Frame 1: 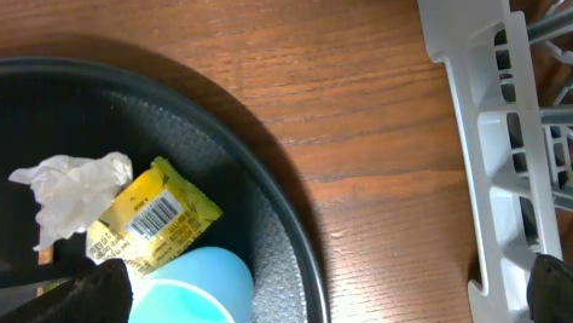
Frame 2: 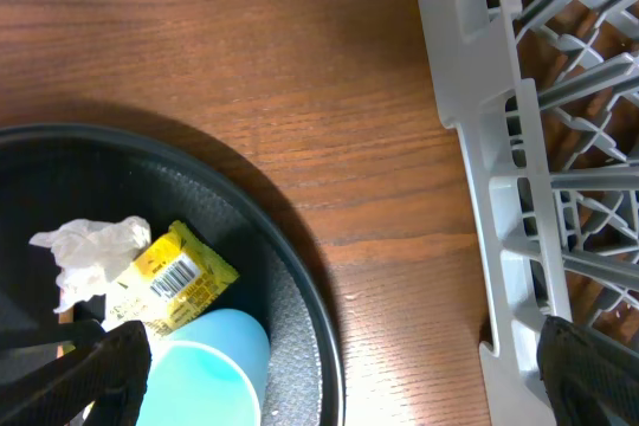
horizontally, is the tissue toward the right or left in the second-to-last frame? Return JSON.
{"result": "left"}
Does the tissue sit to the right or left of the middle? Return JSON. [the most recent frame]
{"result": "left"}
